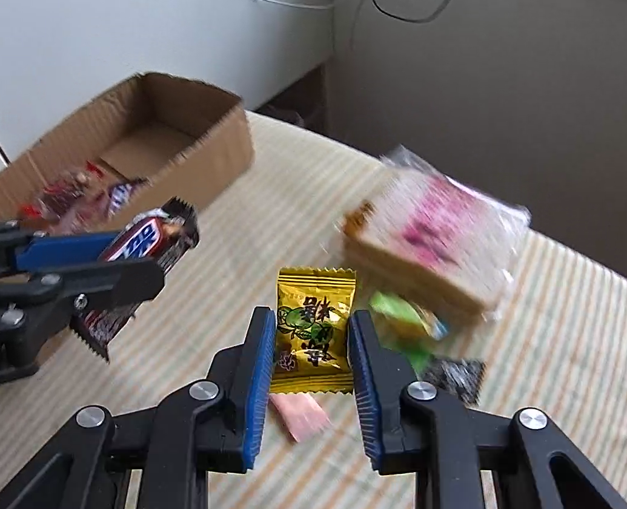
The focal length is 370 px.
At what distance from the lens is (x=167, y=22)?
1.207 feet

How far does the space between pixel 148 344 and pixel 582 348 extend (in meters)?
0.29

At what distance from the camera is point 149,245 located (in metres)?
0.14

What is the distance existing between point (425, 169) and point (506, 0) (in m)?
0.42

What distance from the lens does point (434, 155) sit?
0.70 meters

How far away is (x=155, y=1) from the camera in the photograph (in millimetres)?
336

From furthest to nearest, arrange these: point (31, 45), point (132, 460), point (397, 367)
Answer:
point (31, 45)
point (397, 367)
point (132, 460)

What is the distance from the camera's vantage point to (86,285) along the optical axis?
0.11 meters

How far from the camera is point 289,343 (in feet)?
0.38

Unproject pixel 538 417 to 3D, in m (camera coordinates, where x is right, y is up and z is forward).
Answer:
(0.049, -0.037, 0.065)

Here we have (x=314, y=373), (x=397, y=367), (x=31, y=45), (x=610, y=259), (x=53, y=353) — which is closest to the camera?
(x=397, y=367)

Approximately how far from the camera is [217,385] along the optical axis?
0.264 ft

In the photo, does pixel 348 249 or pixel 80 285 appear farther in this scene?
pixel 348 249

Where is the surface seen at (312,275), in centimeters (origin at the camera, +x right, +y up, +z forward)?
(0.0, -0.7, 12.8)

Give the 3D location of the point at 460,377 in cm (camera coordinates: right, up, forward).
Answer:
(8.2, -7.1, 19.1)

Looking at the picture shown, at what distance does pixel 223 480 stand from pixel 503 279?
194 mm

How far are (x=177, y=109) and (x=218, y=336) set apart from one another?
0.763ft

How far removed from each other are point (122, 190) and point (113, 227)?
8.5 cm

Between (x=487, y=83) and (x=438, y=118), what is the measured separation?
0.13 m

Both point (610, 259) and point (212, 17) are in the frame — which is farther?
point (610, 259)

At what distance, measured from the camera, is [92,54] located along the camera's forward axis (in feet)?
1.02

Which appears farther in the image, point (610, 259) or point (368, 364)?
point (610, 259)

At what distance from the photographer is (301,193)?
28.8cm
